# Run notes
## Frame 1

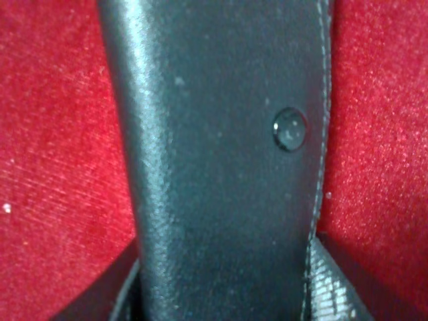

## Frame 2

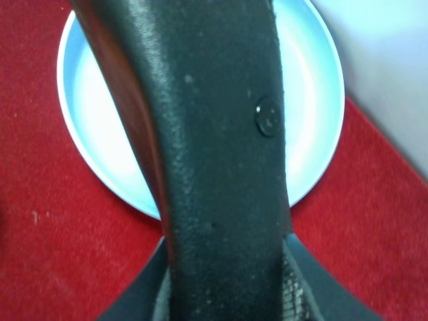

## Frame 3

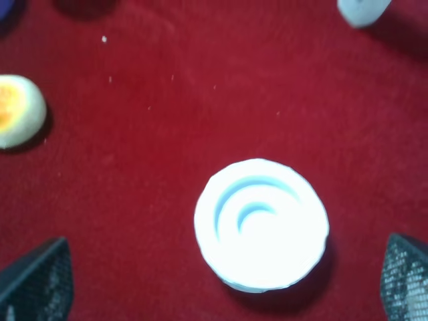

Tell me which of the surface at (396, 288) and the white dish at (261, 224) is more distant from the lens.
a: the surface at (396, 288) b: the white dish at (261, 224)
b
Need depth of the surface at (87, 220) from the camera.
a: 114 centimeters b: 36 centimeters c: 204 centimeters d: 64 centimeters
b
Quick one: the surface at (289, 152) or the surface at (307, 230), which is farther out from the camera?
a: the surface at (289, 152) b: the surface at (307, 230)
a
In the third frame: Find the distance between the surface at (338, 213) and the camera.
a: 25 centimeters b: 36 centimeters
b
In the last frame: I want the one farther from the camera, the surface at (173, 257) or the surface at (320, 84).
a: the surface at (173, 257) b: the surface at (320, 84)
b
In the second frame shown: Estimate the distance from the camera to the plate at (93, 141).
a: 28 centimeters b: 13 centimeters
a
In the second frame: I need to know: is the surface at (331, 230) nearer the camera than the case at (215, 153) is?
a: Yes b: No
b
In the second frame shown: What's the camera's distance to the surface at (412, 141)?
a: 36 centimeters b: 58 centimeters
a
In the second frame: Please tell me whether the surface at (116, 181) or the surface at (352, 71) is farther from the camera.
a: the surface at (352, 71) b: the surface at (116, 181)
a
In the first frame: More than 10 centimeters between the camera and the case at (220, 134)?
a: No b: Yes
a
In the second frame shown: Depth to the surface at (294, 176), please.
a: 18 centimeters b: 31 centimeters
b
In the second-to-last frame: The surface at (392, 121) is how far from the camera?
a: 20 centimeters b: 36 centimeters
b
